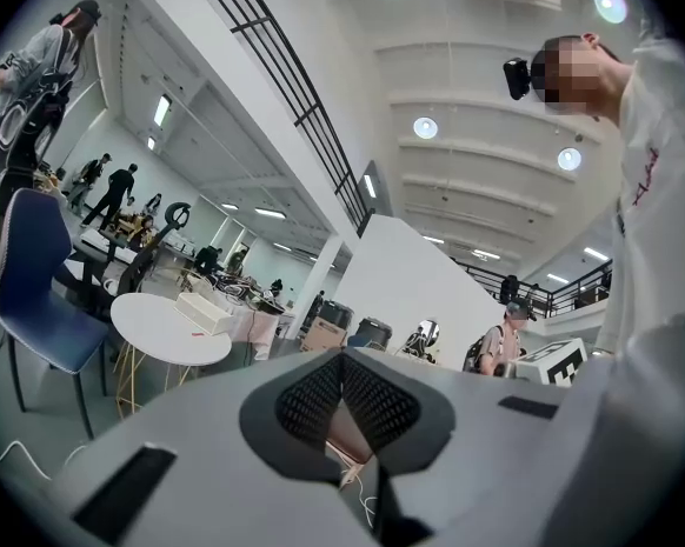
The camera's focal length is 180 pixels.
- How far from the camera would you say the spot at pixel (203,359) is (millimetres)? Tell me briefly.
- The spot at pixel (203,359) is at a depth of 465 millimetres.
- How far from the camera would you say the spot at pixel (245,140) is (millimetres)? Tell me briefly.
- The spot at pixel (245,140) is at a depth of 2197 millimetres.
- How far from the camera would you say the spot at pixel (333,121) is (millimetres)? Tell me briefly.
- The spot at pixel (333,121) is at a depth of 2618 millimetres.
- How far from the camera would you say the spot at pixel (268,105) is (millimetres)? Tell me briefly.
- The spot at pixel (268,105) is at a depth of 1468 millimetres.
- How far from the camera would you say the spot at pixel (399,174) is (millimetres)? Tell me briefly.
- The spot at pixel (399,174) is at a depth of 5587 millimetres.
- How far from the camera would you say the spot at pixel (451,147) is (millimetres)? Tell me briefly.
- The spot at pixel (451,147) is at a depth of 3916 millimetres.
